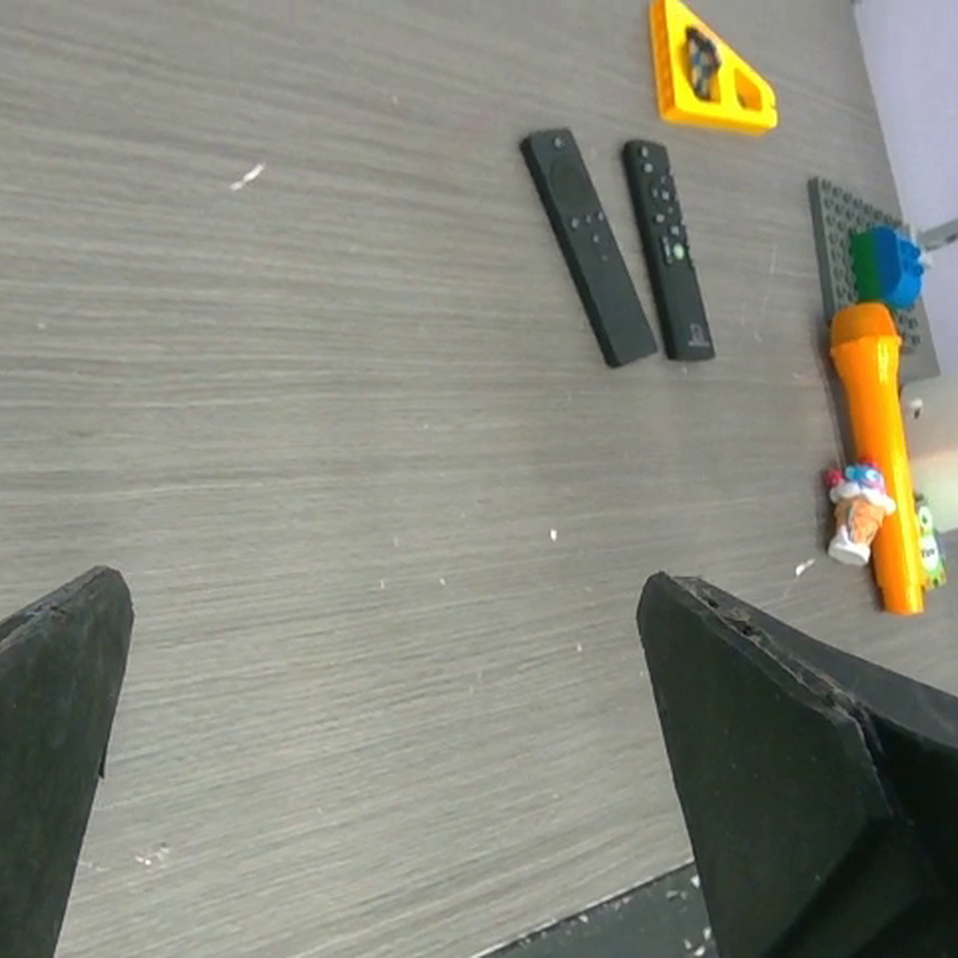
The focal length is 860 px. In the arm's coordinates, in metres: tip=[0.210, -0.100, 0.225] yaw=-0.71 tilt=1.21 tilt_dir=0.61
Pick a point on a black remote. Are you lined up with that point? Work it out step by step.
Black remote: pixel (551, 144)
Going straight down, the gripper lands at: (88, 655)
Error right in the image ≈ 0.238 m
Error up in the image ≈ 0.311 m
Image right, in the arm's axes = (cos(yaw), sin(yaw)) = (cos(-0.71), sin(-0.71)) = (0.758, -0.652)
Image up, in the arm's axes = (-sin(yaw), cos(yaw)) = (0.652, 0.758)
Move = error right × image right + error up × image up = 0.238 × (0.758, -0.652) + 0.311 × (0.652, 0.758) = (0.383, 0.081) m
New position = tip + move = (0.210, -0.100) + (0.383, 0.081) = (0.593, -0.019) m
Distance to move = √(0.383² + 0.081²) = 0.391 m
Lined up (within 0.02 m)? 0.391 ≥ 0.02, so no
